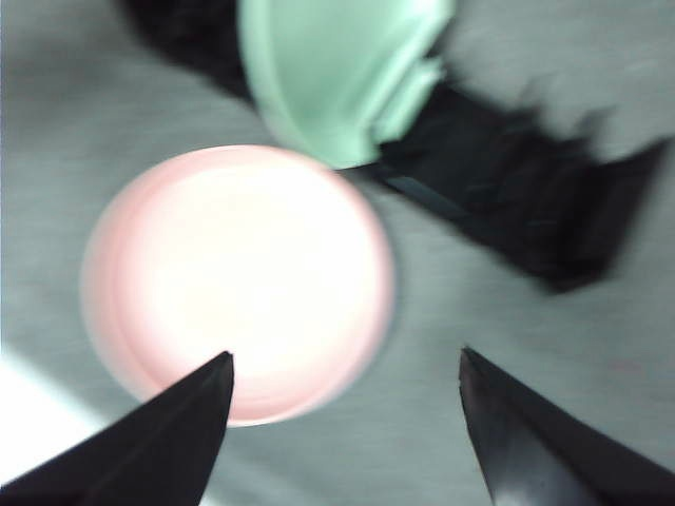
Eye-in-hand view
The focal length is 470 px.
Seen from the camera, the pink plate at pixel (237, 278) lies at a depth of 36.8 cm.
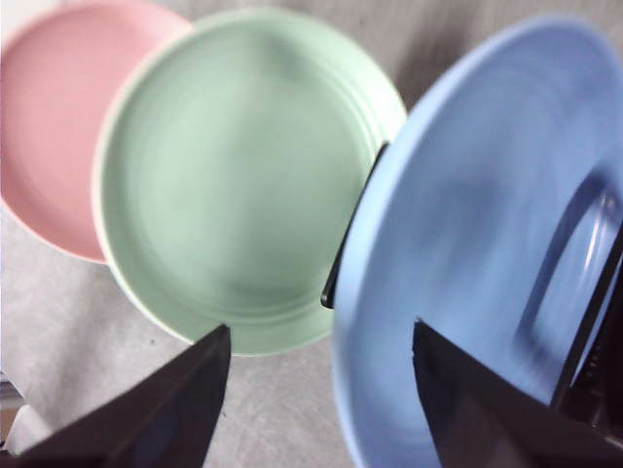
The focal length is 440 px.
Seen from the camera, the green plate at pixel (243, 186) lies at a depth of 26.2 cm.
